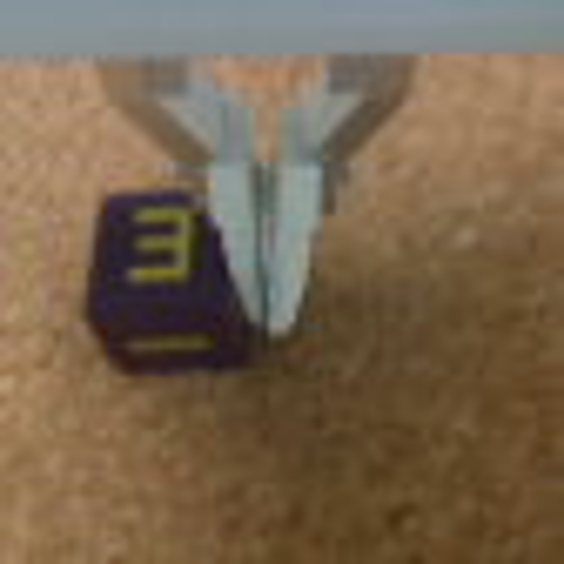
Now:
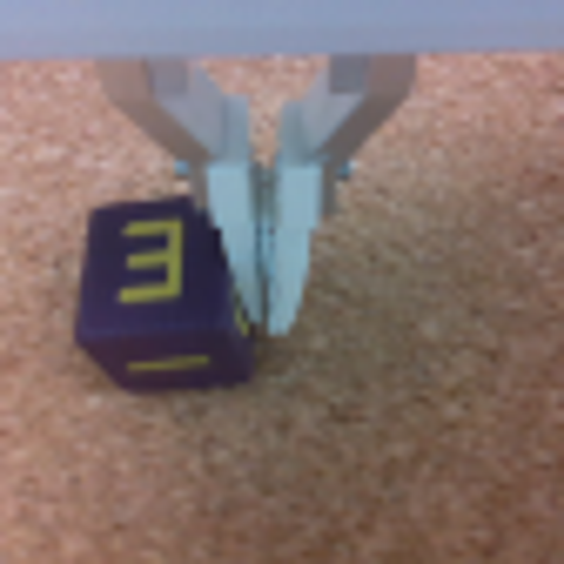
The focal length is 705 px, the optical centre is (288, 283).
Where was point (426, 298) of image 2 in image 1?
[18, 283]
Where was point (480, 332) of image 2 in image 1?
[56, 313]
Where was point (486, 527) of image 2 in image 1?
[2, 487]
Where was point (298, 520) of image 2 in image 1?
out of view
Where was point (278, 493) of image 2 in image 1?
out of view
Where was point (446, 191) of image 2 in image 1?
[68, 186]
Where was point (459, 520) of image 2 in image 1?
out of view
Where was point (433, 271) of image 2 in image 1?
[32, 259]
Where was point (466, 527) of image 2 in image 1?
out of view
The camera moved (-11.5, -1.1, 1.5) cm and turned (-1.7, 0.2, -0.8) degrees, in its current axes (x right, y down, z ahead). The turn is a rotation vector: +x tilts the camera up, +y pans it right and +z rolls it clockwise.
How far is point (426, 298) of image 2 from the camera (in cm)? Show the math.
Same point in image 1: (18, 283)
Lens distortion: small
Corrected for the turn = (18, 283) rotated by (1.7, -0.2, 0.8) degrees = (15, 258)
Disparity in x = 15 - 426 = -411 px
Pixels from centre = 15 - 288 = -273 px
Depth = (focal length × move right - pixels from centre × move ahead) / disparity = (705 × (-11.5) - (-273) × 1.5) / (-411) = (-8107.5 - (-409.5)) / (-411) = -7698 / (-411) = 18.7 cm
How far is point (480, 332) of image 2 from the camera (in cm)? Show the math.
Same point in image 1: (56, 313)
Lens distortion: small
Corrected for the turn = (56, 313) rotated by (1.7, -0.2, 0.8) degrees = (53, 289)
Disparity in x = 53 - 480 = -427 px
Pixels from centre = 53 - 288 = -235 px
Depth = (focal length × move right - pixels from centre × move ahead) / disparity = (705 × (-11.5) - (-235) × 1.5) / (-427) = (-8107.5 - (-352.5)) / (-427) = -7755 / (-427) = 18.2 cm
